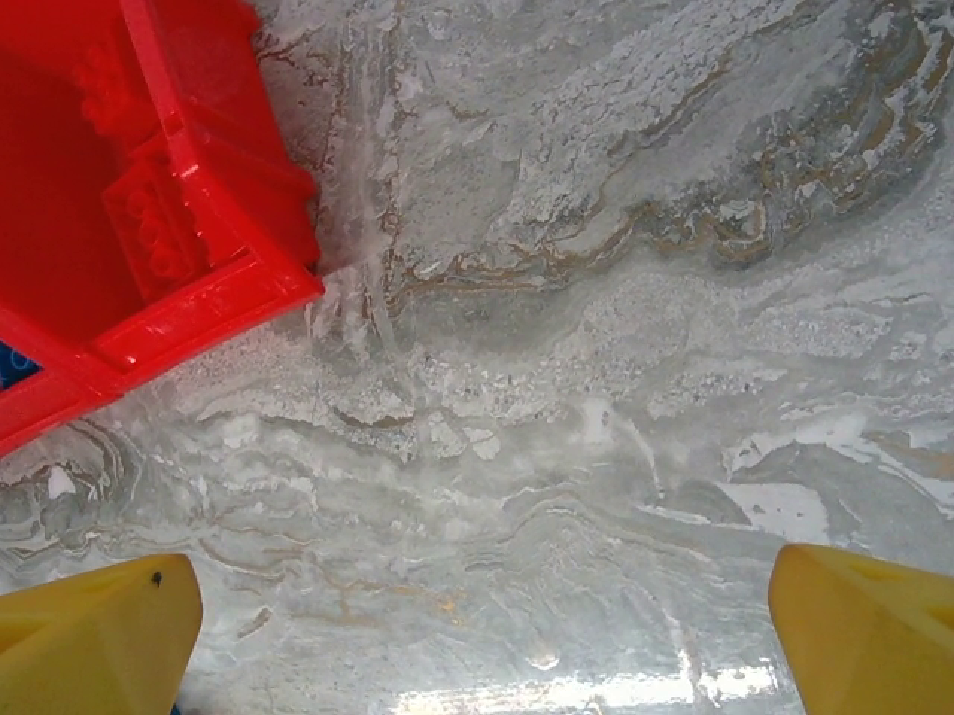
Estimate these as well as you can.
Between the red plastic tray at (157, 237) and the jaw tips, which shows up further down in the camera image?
the jaw tips
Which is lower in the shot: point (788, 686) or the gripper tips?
point (788, 686)
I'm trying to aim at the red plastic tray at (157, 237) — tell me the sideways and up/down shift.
left by 14.9 centimeters, up by 0.8 centimeters
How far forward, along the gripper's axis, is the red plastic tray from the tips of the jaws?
19.7 centimeters
